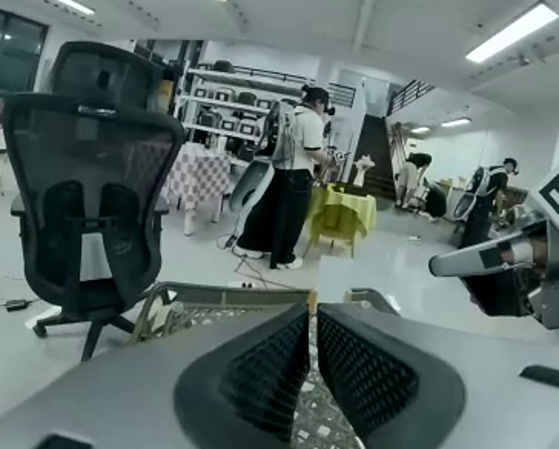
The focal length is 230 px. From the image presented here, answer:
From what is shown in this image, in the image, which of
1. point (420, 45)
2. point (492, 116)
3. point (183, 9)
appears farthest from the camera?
point (492, 116)

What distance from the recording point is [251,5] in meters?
2.438

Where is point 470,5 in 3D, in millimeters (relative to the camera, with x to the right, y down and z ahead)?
(1816, -2103, 1162)

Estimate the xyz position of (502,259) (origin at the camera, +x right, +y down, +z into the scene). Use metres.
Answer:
(0.215, 0.043, 0.167)

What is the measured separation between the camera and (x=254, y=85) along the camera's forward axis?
3.102 meters

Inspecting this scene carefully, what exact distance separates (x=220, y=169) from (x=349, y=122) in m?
3.739

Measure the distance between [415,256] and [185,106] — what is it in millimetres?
4218

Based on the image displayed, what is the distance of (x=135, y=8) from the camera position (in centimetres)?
270.9

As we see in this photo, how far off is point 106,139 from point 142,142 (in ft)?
0.329

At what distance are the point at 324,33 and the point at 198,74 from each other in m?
2.082

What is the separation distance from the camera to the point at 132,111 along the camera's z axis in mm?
531

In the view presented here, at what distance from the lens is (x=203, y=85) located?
129.11 inches

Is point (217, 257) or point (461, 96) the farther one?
point (461, 96)

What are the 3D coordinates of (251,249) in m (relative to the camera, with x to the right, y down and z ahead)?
(-0.252, 0.225, 2.075)

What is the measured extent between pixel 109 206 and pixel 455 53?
395.1cm

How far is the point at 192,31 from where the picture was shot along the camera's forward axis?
3.279 metres

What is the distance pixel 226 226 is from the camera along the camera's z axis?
102.26 inches

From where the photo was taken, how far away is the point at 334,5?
2024 millimetres

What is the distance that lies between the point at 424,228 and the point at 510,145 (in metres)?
2.360

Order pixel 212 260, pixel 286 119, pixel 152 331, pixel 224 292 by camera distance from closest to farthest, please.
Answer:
pixel 152 331 < pixel 224 292 < pixel 286 119 < pixel 212 260

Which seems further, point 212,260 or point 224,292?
point 212,260

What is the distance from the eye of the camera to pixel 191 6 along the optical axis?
262.4 centimetres

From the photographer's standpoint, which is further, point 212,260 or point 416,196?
point 416,196
